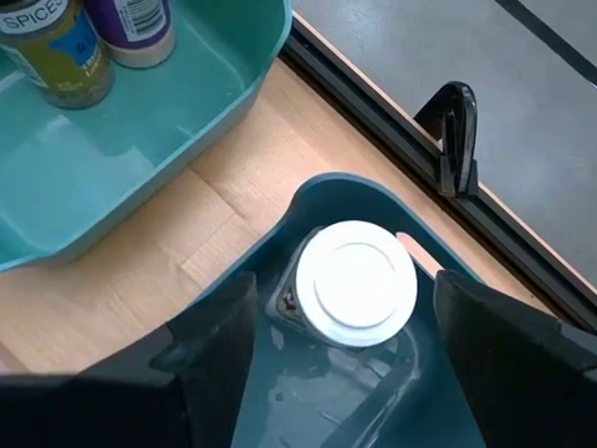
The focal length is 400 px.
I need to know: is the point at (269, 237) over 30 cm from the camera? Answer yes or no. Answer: No
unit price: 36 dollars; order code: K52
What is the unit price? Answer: 36 dollars
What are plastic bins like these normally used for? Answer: They are used for storing and organizing small items.
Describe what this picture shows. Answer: A gripper reaches over a white-lidded jar in a dark teal bin, while a lighter teal bin beside it holds two more containers.
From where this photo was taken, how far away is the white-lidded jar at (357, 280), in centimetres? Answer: Depth: 14.3 cm.
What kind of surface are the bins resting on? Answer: A light wood-look surface
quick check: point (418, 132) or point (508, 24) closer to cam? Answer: Point (418, 132) is closer.
